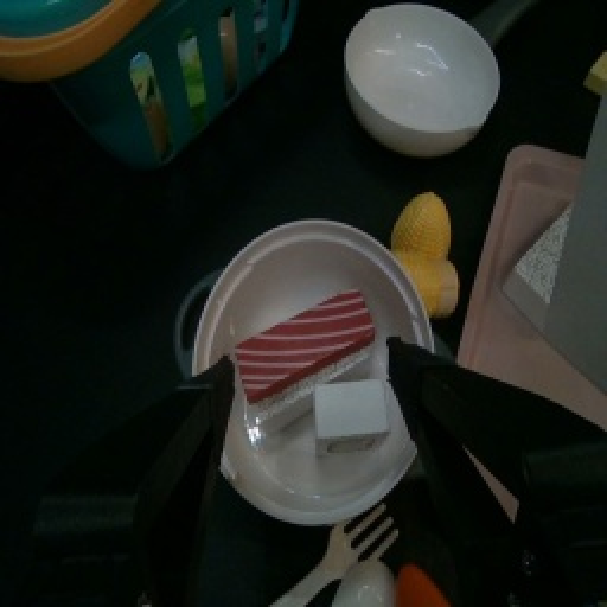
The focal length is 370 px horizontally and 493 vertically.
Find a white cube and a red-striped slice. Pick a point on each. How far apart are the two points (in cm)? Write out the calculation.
White cube: pixel (352, 416), depth ≈ 17.8 cm
Red-striped slice: pixel (304, 340), depth ≈ 19.7 cm
Offset across the image ≈ 3.5 cm
Depth offset = 19.7 - 17.8 = 1.9 cm
Distance = sqrt(offset across the image^2 + depth offset^2) = sqrt(3.5^2 + 1.9^2) = 4.0 cm
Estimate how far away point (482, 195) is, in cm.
26.0
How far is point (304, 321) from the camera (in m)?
0.201
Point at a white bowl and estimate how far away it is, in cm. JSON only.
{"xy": [427, 74], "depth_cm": 29.7}
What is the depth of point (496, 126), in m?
0.282
